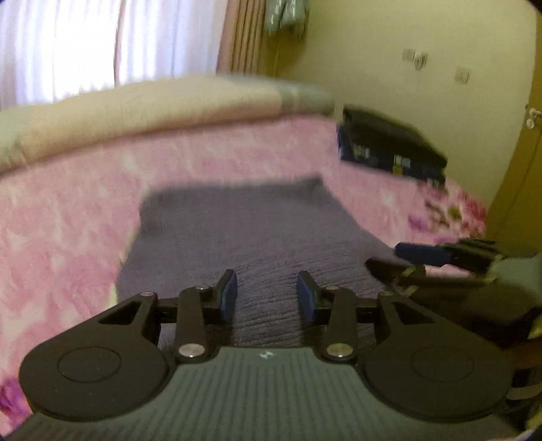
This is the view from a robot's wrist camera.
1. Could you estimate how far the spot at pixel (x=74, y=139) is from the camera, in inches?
About 18 in.
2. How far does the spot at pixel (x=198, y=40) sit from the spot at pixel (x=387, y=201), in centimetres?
About 160 cm.
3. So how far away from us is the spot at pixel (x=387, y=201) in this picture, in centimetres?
About 46 cm.
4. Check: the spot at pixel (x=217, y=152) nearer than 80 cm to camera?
Yep.
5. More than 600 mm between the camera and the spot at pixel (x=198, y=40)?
Yep.
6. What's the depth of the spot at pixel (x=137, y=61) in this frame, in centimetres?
About 115 cm.
